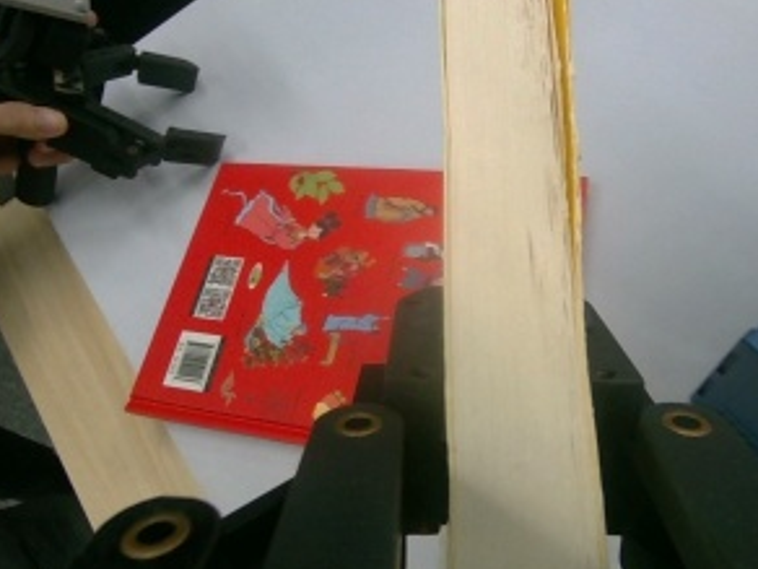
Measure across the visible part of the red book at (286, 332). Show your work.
Physical size ~ 17.0 cm
Opposite edges: (248, 431), (350, 170)
Apparent size = sqrt((350 - 248)**2 + (431 - 170)**2) = 280 px
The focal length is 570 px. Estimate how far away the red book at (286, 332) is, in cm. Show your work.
Depth = focal length * physical size / apparent size = 570 * 17.0 / 280 = 34.6 cm
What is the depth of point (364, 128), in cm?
38.6
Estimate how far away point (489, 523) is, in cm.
6.5
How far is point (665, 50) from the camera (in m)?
0.36
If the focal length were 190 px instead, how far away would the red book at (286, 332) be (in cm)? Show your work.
Depth = focal length * physical size / apparent size = 190 * 17.0 / 280 = 11.5 cm
